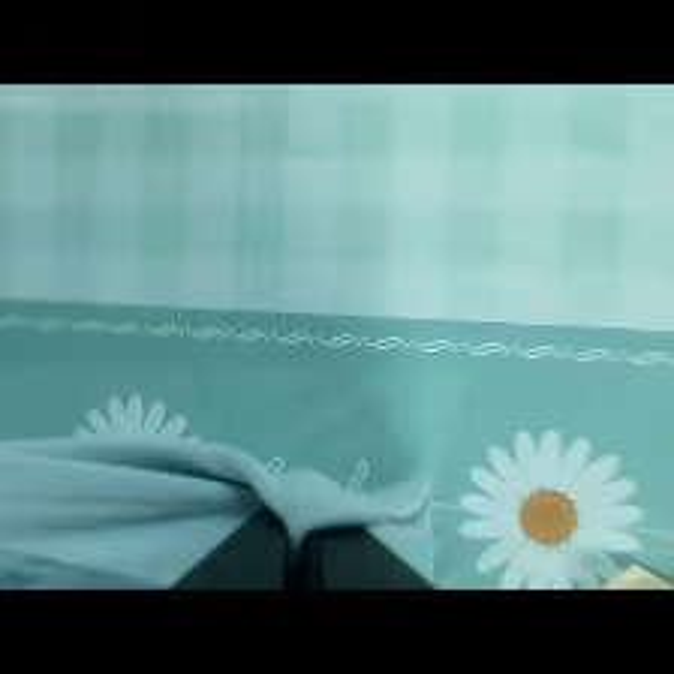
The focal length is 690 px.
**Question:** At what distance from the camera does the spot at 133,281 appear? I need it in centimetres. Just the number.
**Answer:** 55.5

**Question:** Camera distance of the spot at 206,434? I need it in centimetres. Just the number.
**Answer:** 54.3

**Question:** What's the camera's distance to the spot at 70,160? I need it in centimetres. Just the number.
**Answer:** 56.1

